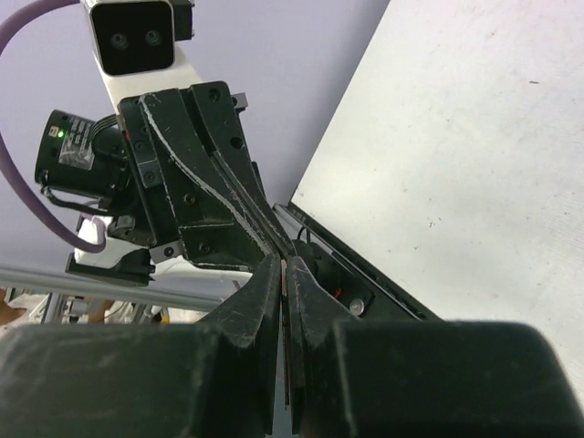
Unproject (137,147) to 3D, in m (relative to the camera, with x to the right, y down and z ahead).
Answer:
(-0.085, -0.039, 0.200)

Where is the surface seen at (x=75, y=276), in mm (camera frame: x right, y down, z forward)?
(-427, 118, 707)

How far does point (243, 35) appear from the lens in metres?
0.706

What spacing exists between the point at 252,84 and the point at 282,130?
12.4cm

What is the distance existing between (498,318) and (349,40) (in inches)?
25.74

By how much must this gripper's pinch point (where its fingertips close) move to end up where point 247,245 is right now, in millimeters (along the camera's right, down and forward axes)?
(-18, -5, 30)

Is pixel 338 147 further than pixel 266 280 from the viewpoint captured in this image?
Yes

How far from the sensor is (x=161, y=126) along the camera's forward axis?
0.621 feet

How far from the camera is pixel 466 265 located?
49.2 cm

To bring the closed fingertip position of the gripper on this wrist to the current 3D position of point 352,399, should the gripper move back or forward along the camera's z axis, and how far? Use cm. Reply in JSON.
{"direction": "back", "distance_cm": 11.7}

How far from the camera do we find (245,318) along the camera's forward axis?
3.21 inches

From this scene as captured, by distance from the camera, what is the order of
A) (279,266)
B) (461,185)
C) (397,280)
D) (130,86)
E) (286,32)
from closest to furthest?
(279,266) < (130,86) < (461,185) < (397,280) < (286,32)

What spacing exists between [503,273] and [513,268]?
0.013m

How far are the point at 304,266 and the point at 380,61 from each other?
2.392 feet

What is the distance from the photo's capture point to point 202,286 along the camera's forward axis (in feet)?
2.888

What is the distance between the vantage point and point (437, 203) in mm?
552

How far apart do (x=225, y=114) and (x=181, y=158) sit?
0.040 metres

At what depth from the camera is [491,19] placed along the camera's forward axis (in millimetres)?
563

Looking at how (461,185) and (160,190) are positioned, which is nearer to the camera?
(160,190)

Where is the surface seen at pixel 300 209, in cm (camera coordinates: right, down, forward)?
(2.4, -1.9, 82.5)

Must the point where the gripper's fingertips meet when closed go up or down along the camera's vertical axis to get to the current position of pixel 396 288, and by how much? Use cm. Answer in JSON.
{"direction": "down", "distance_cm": 9.4}

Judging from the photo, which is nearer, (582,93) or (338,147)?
(582,93)

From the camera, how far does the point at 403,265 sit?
0.570 meters

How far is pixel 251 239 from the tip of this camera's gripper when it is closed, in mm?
29

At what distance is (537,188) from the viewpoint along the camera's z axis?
447mm

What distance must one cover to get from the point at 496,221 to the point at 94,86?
68.5 centimetres

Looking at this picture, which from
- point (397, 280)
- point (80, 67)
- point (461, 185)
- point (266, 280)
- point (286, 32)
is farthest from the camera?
point (286, 32)
